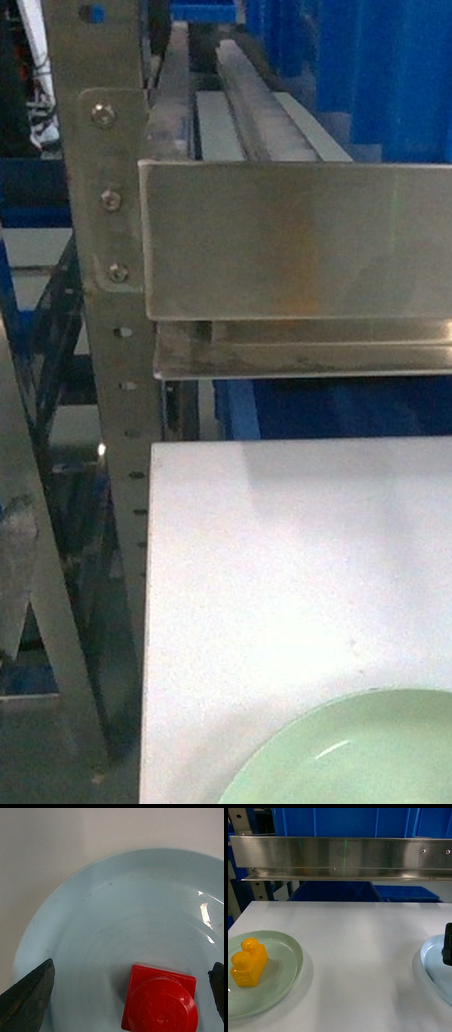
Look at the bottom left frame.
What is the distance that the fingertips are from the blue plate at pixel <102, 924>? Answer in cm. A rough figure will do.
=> 4 centimeters
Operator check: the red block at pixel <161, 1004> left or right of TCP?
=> right
